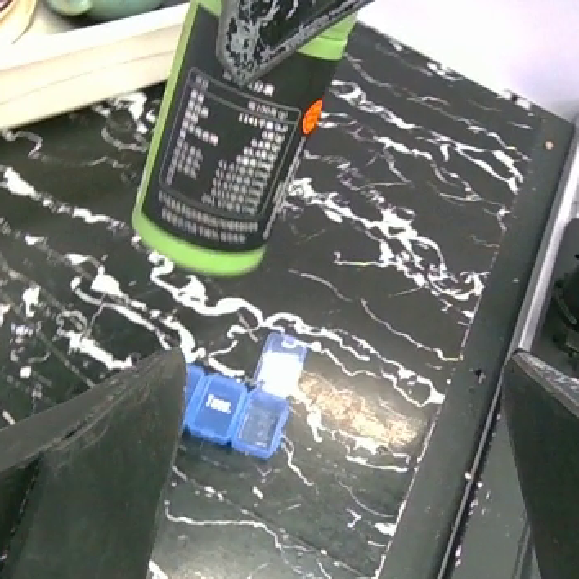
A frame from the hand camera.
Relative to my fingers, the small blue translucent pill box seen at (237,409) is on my left.
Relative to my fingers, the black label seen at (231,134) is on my left.
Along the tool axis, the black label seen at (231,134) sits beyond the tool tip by 81 millimeters.
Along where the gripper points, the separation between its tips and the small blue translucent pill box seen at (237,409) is 119 millimeters.
